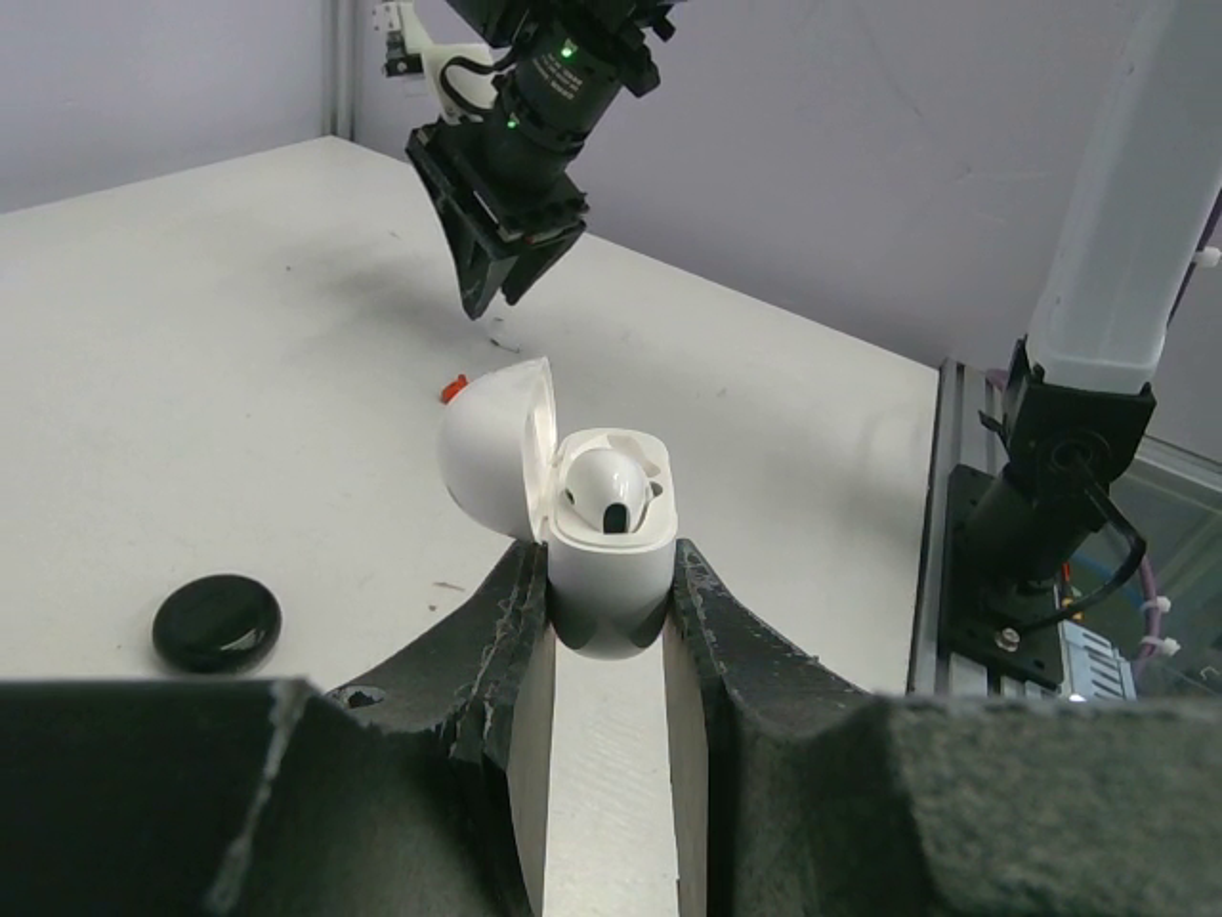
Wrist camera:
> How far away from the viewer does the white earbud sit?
11.3cm
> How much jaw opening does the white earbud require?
1.3cm
